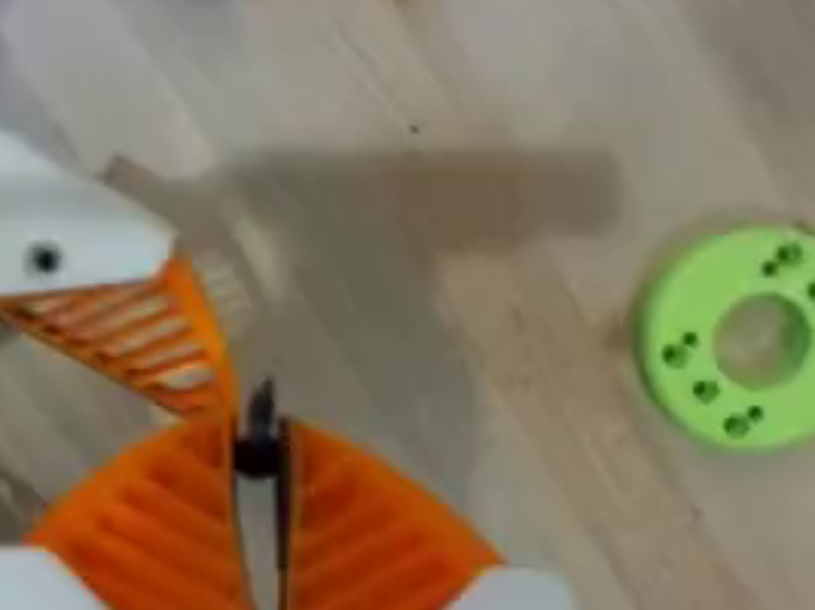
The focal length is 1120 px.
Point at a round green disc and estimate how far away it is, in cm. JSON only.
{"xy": [752, 263], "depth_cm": 43.0}
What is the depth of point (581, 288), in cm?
45.3
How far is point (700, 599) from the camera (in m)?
0.48
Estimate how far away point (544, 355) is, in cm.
45.9
